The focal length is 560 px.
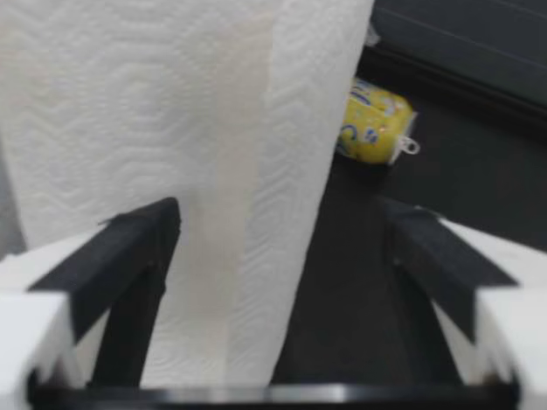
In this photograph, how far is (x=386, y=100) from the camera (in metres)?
0.492

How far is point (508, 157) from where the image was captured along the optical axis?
547mm

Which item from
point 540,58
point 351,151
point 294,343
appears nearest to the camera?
point 294,343

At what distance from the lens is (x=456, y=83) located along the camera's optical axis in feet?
2.076

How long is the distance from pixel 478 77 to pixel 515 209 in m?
0.219

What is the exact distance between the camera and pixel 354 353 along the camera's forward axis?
14.38 inches

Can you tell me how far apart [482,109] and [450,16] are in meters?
0.217

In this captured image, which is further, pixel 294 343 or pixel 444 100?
pixel 444 100

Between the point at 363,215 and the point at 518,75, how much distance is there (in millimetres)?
334

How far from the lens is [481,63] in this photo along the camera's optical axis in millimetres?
673

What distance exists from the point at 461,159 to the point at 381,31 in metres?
0.247

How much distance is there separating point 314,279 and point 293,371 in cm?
7.9

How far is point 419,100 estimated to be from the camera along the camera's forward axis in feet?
1.970

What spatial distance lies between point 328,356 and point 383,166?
0.211m

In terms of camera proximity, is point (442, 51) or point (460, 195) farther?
point (442, 51)

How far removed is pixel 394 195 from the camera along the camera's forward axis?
1.595 feet

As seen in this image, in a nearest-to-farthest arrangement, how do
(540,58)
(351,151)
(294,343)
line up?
(294,343) → (351,151) → (540,58)

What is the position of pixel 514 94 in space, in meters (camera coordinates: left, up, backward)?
(-0.270, 0.124, -0.628)

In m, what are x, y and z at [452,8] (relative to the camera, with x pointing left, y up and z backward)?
(-0.247, 0.273, -0.775)

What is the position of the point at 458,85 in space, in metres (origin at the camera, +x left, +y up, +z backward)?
(-0.208, 0.135, -0.630)

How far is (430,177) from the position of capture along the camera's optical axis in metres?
0.510

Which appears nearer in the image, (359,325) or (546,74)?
(359,325)

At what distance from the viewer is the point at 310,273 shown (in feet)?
1.349
